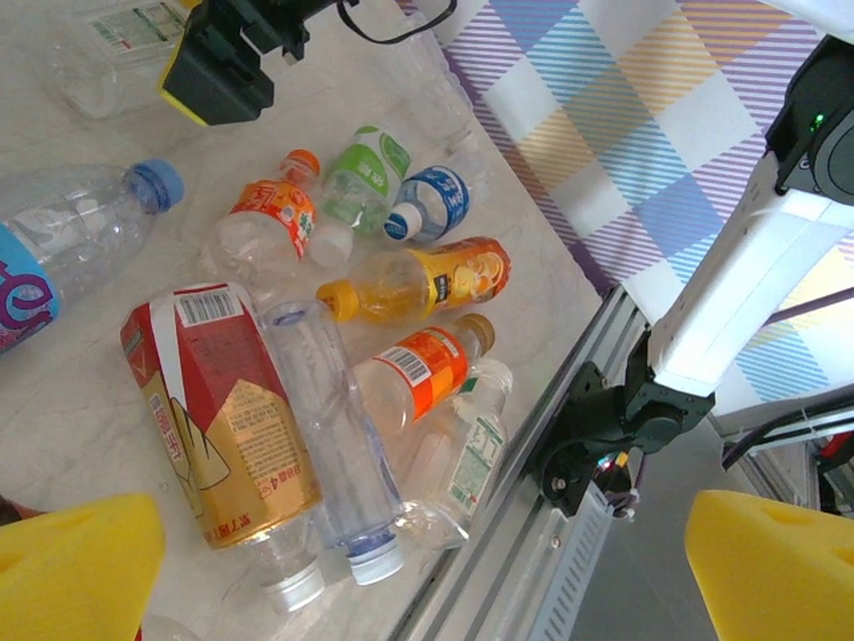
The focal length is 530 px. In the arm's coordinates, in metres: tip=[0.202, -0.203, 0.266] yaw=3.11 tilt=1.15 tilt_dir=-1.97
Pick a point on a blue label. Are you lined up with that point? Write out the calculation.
Blue label: at (28, 293)
Spot straight below the gripper: (111, 609)
Offset right in the image ≈ -0.082 m
Offset up in the image ≈ 0.120 m
Image right, in the arm's axes = (cos(yaw), sin(yaw)) = (cos(3.11), sin(3.11)) = (-1.000, 0.032)
Image up, in the arm's axes = (-sin(yaw), cos(yaw)) = (-0.032, -1.000)
Move = offset right × image right + offset up × image up = -0.082 × (-1.000, 0.032) + 0.120 × (-0.032, -1.000) = (0.078, -0.123) m
New position = tip + move = (0.202, -0.203) + (0.078, -0.123) = (0.280, -0.326) m
Length of the move = √(0.078² + (-0.123)²) = 0.146 m
Lined up (within 0.02 m)? 0.146 ≥ 0.02, so no
